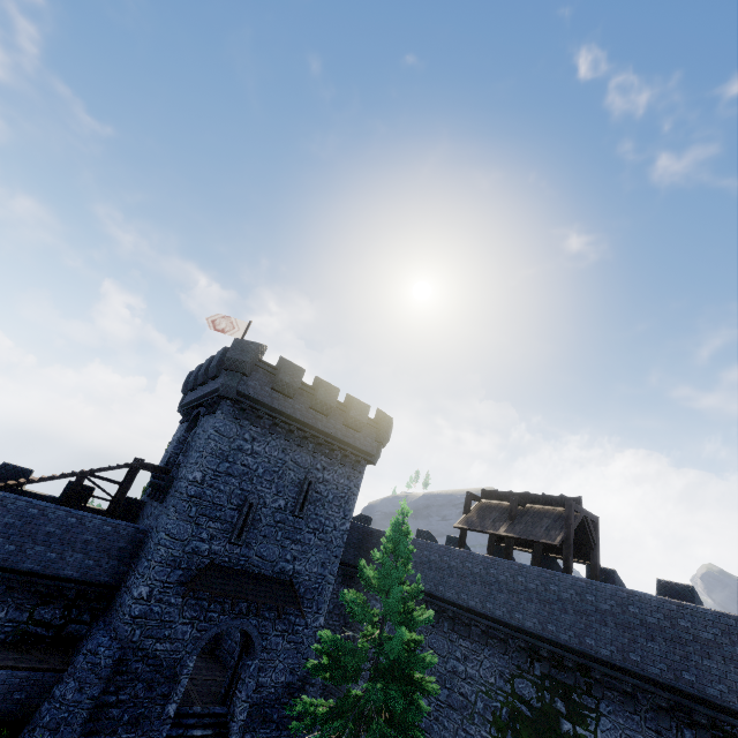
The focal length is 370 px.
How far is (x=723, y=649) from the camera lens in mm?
11703

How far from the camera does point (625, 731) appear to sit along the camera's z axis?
1281 cm

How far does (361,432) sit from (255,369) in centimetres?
781

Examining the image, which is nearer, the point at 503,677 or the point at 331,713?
the point at 331,713

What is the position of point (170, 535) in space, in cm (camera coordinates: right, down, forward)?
(-895, 750, 1661)

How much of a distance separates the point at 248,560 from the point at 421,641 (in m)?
9.16

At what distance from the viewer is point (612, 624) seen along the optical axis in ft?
46.0

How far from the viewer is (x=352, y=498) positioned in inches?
896

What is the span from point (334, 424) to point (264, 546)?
7429mm

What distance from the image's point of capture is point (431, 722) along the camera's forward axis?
58.1 ft

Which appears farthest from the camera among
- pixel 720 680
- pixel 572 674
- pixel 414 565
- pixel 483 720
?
pixel 414 565

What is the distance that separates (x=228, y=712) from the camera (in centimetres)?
1725

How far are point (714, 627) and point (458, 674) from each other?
11009 mm

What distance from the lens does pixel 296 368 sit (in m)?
20.9

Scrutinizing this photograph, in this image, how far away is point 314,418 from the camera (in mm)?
21609

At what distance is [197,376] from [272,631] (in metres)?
15.8

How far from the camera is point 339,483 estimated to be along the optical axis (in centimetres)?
2241

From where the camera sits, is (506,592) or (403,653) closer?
(403,653)

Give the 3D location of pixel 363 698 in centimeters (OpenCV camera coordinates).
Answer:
(-17, 1094, 1227)

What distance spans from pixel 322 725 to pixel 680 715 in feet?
38.3

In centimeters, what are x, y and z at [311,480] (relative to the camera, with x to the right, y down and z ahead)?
(-328, 639, 2119)

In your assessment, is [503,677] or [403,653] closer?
[403,653]

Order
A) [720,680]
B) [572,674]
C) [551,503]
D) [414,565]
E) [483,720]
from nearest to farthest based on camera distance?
[720,680] → [572,674] → [483,720] → [551,503] → [414,565]
